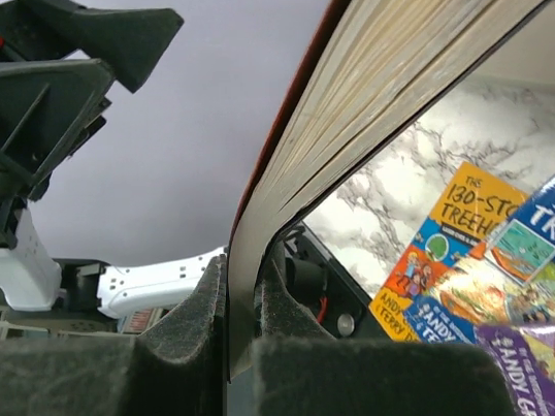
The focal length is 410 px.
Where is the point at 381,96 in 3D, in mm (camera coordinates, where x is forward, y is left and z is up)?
(72, -18, 20)

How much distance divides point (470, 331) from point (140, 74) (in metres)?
0.337

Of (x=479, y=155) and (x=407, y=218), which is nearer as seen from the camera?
(x=479, y=155)

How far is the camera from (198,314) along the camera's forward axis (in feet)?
0.302

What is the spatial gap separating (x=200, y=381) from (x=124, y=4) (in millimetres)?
661

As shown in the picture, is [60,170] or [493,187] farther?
[60,170]

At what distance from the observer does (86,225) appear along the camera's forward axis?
0.720m

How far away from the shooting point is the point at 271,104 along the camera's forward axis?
0.752 metres

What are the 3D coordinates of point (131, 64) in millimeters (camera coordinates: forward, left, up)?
(297, 108, 106)

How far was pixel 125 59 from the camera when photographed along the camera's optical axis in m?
0.296

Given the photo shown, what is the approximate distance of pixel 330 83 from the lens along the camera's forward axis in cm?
7.4

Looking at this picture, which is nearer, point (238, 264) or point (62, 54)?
point (238, 264)

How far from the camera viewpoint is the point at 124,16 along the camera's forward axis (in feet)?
0.903

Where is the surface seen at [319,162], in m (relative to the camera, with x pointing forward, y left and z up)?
(0.081, -0.008, 0.009)

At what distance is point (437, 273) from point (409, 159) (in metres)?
0.163

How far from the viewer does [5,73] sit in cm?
19.9

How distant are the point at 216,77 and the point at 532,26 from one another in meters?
0.465

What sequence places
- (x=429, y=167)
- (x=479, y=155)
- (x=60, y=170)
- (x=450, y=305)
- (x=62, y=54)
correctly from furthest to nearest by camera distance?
1. (x=60, y=170)
2. (x=429, y=167)
3. (x=479, y=155)
4. (x=450, y=305)
5. (x=62, y=54)

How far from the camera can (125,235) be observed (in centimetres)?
75.7

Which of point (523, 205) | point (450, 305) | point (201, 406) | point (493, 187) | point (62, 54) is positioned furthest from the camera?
point (493, 187)

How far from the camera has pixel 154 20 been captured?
0.273 meters

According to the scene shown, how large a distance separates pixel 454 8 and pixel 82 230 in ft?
2.508

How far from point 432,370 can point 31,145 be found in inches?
9.71
